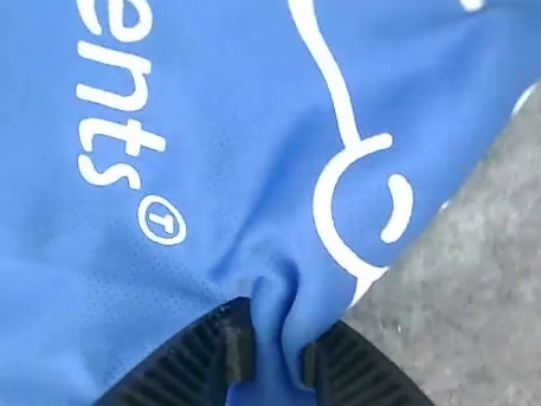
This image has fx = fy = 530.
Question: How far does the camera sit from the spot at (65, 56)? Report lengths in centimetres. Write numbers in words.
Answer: Twelve centimetres

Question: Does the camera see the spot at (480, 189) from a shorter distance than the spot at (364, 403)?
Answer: No

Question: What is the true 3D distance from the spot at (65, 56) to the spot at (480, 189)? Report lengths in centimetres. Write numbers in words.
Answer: Ten centimetres

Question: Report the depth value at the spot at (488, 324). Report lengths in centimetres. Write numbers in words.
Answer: Fifteen centimetres

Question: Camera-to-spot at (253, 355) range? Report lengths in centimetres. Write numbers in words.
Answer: Twelve centimetres

